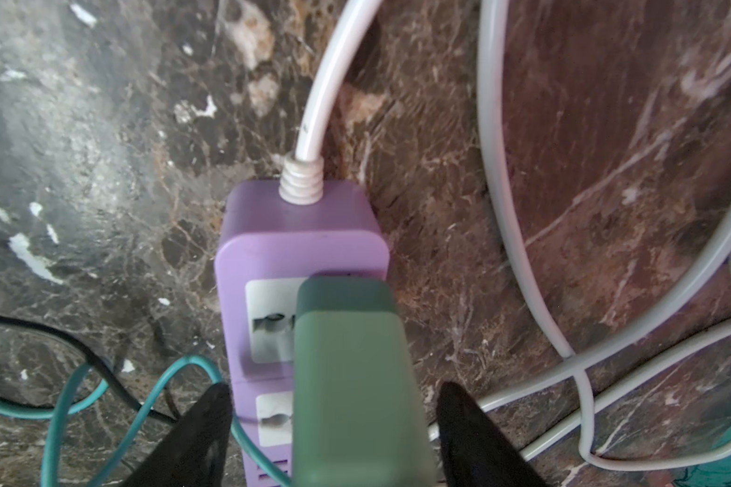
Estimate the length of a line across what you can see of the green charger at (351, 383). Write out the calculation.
Real span ≈ 2.5 cm
Endpoints: (295, 383), (416, 383)
Span in pixels = 416 - 295 = 121 px
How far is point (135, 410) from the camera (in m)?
0.151
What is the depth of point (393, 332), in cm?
7.2
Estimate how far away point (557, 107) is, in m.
0.110
